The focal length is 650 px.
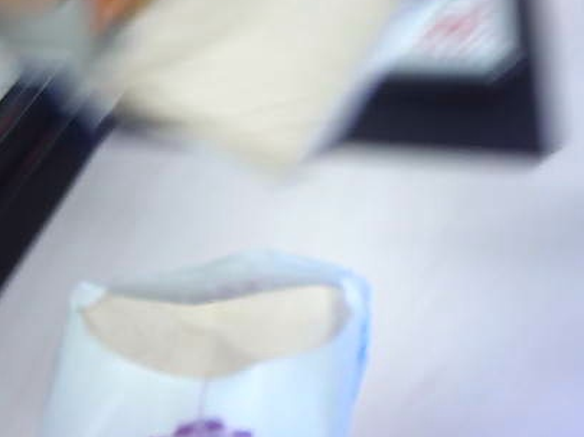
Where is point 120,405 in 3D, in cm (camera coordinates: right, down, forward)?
(-2.2, 2.4, 8.3)

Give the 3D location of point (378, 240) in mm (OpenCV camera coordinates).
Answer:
(44, 11, 332)

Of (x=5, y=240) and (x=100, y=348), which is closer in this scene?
(x=100, y=348)

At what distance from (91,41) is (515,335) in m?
0.308

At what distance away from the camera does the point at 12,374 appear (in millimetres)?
292

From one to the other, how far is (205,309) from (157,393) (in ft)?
0.048

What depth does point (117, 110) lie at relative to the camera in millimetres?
432

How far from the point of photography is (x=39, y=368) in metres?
0.293

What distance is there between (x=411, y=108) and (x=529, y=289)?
0.472ft

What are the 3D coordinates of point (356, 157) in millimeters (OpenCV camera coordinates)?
(37, -35, 377)

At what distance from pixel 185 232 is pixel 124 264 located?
0.118 ft

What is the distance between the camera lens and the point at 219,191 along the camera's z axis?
14.50 inches

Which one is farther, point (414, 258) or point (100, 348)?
point (414, 258)

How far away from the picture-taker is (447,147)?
14.78 inches

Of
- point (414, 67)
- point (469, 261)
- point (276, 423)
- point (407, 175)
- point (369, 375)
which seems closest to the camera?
point (276, 423)

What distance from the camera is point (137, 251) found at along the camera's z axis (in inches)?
13.38

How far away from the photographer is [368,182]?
0.362m

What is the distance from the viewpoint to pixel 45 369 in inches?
11.49

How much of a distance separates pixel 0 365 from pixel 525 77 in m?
0.339

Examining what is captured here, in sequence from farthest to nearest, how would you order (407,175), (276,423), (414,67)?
(414,67), (407,175), (276,423)

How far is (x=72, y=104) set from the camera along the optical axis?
0.394 m

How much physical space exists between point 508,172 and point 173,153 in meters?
0.192
